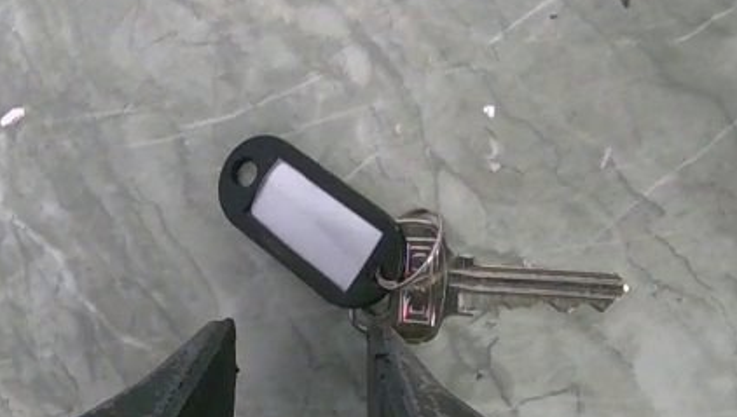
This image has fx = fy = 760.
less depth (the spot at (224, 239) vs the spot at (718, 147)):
the spot at (718, 147)
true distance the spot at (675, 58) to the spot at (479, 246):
0.051 m
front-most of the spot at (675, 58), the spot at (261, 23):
the spot at (675, 58)
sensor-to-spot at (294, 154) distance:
0.164 m
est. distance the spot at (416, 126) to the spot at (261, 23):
0.046 m
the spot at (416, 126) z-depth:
0.160 m
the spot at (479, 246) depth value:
0.151 m
